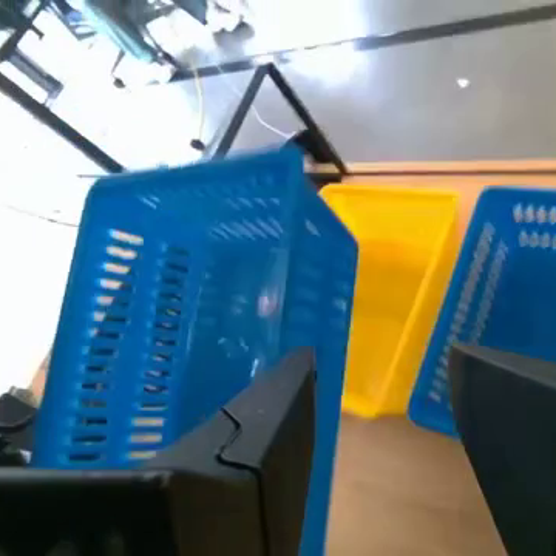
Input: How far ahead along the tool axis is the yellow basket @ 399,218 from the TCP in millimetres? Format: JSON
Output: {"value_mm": 300}
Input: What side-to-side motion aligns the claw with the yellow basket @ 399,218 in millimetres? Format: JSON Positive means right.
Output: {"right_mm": 37}
